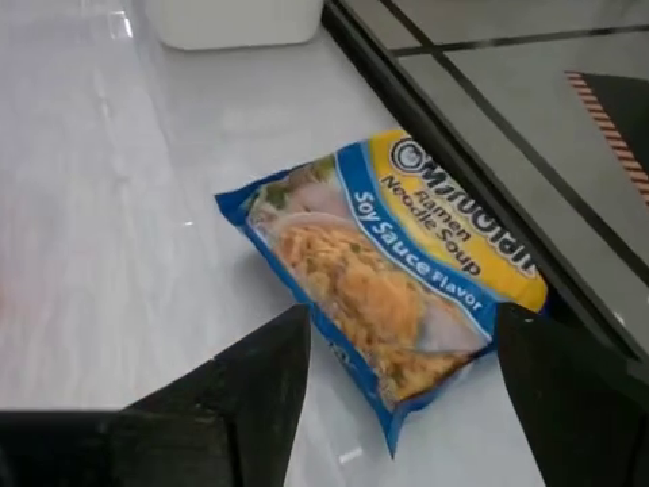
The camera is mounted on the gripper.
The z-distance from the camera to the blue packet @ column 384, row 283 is 18.3 centimetres.
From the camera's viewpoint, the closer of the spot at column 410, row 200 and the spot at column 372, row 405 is the spot at column 372, row 405.
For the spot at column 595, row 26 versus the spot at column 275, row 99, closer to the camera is the spot at column 275, row 99.
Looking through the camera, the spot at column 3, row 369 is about 18.5 centimetres away.
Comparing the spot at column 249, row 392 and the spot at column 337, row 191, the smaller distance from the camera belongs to the spot at column 249, row 392.
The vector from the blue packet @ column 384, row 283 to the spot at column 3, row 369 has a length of 15.8 centimetres.
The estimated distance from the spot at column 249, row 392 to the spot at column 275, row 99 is 27.1 centimetres.
